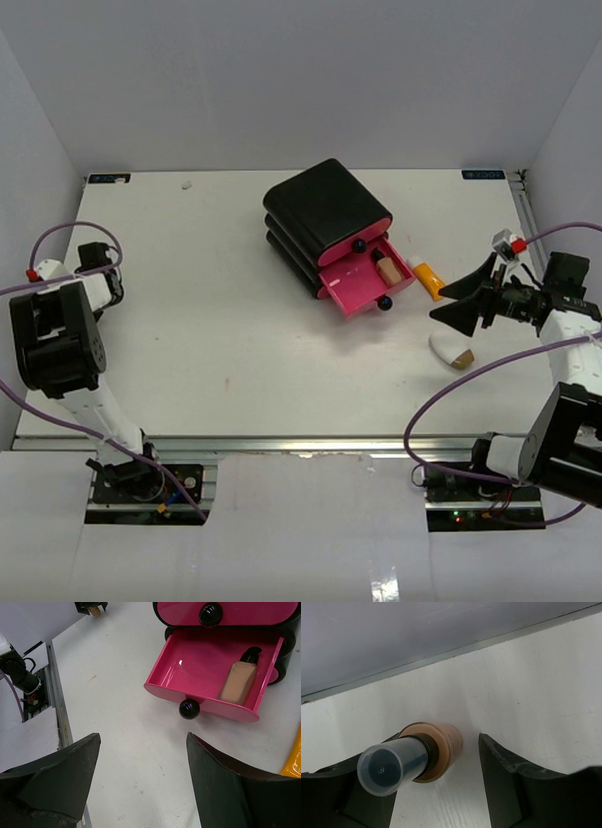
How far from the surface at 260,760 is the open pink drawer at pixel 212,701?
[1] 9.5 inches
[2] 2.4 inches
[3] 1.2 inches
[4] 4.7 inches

[4]

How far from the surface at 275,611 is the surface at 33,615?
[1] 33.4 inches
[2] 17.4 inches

[1]

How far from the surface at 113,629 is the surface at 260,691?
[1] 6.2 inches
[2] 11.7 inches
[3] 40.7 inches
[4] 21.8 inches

[4]

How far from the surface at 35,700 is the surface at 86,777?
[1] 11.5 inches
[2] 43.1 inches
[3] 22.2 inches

[3]

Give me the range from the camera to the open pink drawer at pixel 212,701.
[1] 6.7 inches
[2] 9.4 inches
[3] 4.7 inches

[2]

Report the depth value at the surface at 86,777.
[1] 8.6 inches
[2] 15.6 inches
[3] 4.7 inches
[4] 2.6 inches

[3]

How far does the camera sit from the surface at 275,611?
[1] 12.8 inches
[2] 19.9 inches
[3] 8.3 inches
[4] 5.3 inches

[3]

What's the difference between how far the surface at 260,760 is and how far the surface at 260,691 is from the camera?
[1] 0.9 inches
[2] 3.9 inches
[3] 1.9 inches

[3]

